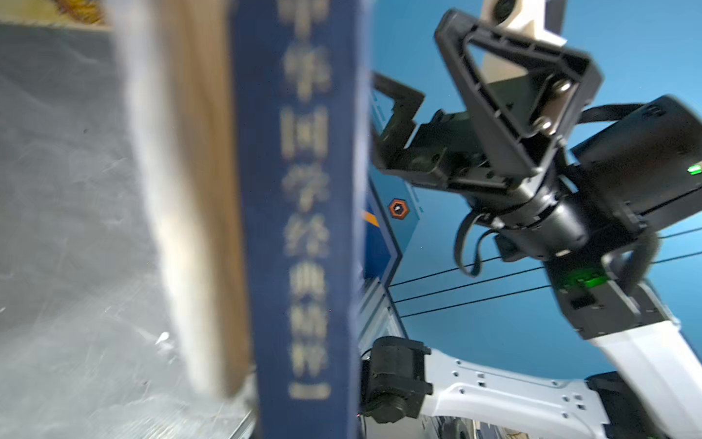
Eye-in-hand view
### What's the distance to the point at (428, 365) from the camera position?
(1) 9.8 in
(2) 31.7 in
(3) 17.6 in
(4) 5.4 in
3

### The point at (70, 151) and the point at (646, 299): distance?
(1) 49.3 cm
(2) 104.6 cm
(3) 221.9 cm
1

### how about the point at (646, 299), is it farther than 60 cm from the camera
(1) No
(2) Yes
1

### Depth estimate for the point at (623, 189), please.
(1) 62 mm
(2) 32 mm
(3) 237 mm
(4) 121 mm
3

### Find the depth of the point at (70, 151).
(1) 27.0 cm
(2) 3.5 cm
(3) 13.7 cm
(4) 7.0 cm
1

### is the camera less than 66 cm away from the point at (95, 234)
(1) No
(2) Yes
2

